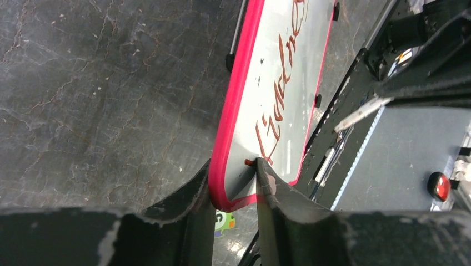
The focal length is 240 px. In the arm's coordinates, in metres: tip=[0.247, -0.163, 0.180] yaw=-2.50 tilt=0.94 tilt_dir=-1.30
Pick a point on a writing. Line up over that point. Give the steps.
Writing: pixel (269, 128)
Spot straight below the gripper: (176, 145)
Offset right in the picture ≈ 0.025 m
Offset up in the picture ≈ 0.022 m
Picture right, in the arm's axes = (cos(yaw), sin(yaw)) = (cos(-2.50), sin(-2.50)) = (-0.801, -0.598)
Picture up, in the arm's axes = (-sin(yaw), cos(yaw)) = (0.598, -0.801)
Move = offset right · picture right + offset up · picture up = 0.025 · (-0.801, -0.598) + 0.022 · (0.598, -0.801) = (-0.007, -0.033) m
Target = tip + move = (0.247, -0.163) + (-0.007, -0.033) = (0.240, -0.196) m
Distance to move = √((-0.007)² + (-0.033)²) = 0.034 m
Lined up already (within 0.02 m)? 0.034 ≥ 0.02, so no
